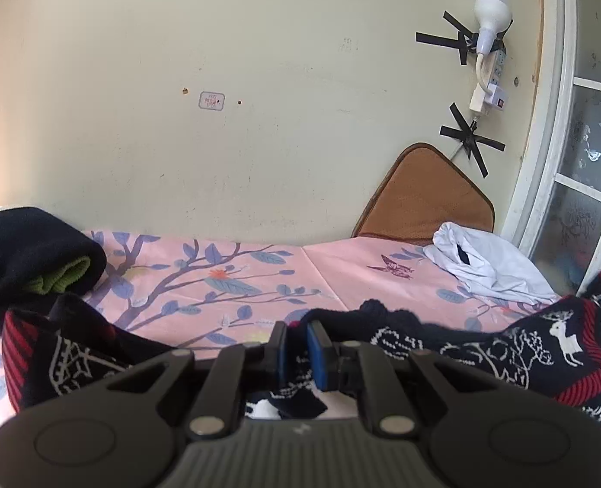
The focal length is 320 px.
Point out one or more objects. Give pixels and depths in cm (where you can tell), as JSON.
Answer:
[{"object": "dark patterned sweater", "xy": [510, 346]}, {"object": "pink sheet", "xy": [250, 277], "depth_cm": 40.1}]

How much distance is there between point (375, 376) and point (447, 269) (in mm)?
468

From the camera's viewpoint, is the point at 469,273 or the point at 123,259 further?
the point at 469,273

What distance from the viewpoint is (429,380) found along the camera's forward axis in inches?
2.90

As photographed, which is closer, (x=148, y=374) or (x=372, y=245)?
(x=148, y=374)

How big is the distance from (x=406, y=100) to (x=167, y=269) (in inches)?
18.12

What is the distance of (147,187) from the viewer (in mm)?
413

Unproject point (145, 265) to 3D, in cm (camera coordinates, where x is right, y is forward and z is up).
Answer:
(-19.7, 37.6, -2.6)

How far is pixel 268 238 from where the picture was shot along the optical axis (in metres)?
0.514

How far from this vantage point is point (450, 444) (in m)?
0.048

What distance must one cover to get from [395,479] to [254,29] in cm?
47.5

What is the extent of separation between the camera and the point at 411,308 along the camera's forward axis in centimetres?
38.9

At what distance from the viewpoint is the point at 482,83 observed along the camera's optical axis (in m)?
0.466

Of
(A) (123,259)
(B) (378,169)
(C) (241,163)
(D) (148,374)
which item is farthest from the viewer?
(B) (378,169)

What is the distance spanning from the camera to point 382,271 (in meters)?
0.467

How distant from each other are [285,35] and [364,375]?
17.82 inches

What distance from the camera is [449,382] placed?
78 millimetres

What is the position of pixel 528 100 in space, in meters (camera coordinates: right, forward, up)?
(0.577, 0.608, 0.370)
